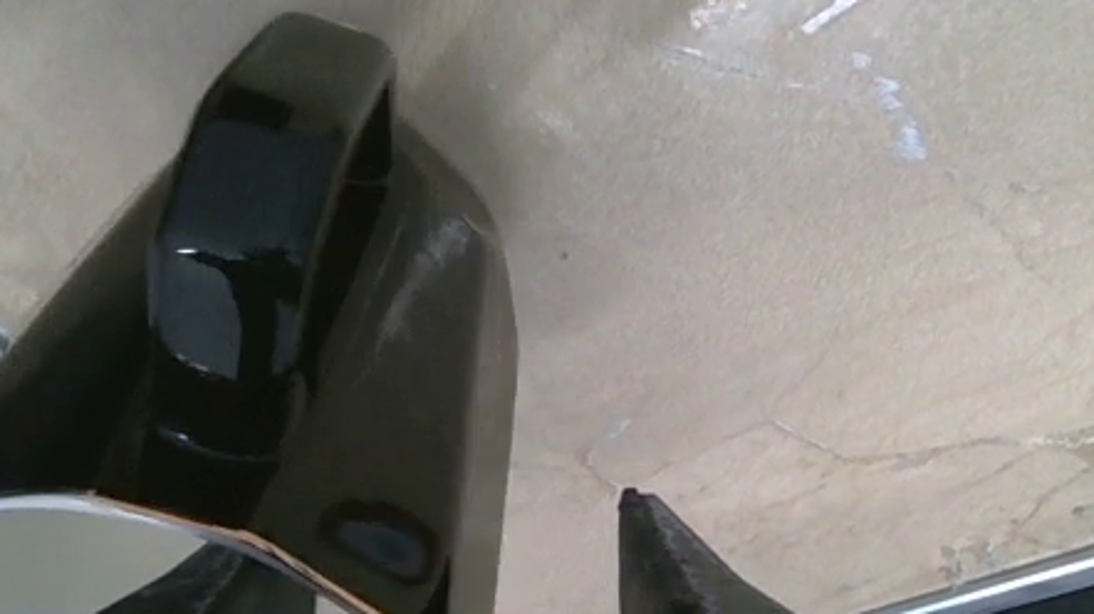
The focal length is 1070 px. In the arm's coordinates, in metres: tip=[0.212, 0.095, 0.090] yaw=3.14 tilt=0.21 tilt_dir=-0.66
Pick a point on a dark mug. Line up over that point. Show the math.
Dark mug: pixel (251, 389)
Spot straight below the gripper: (469, 510)
Gap right in the picture ≈ -0.021 m
Gap up in the picture ≈ 0.033 m
Picture right, in the arm's axes = (cos(yaw), sin(yaw)) = (cos(3.14), sin(3.14)) = (-1.000, 0.002)
Picture up, in the arm's axes = (-sin(yaw), cos(yaw)) = (-0.002, -1.000)
Move = gap right * picture right + gap up * picture up = -0.021 * (-1.000, 0.002) + 0.033 * (-0.002, -1.000) = (0.021, -0.033) m
New position = tip + move = (0.212, 0.095) + (0.021, -0.033) = (0.233, 0.062) m
Length of the move = sqrt(0.021^2 + (-0.033)^2) = 0.039 m
Lined up to begin with (within 0.02 m)? 0.039 >= 0.02, so no
